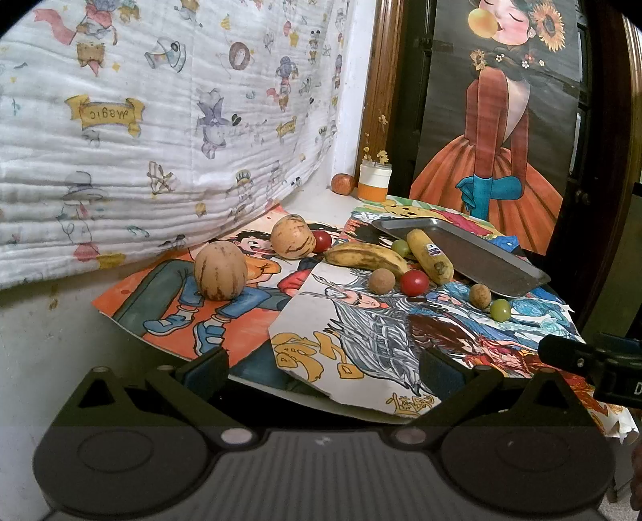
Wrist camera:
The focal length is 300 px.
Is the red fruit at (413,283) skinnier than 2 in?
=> yep
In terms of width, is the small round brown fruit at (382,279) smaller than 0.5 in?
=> nope
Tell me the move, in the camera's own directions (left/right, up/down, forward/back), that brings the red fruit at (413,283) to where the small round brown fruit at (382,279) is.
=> left: 1.4 in; up: 0.2 in; back: 0.2 in
